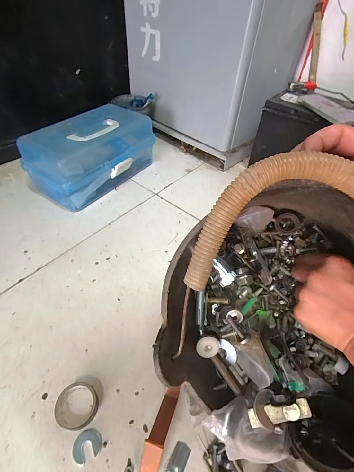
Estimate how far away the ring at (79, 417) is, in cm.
33.6
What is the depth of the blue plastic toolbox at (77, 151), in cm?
66.4
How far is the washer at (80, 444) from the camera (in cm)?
31.7
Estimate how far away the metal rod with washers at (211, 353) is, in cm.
28.6
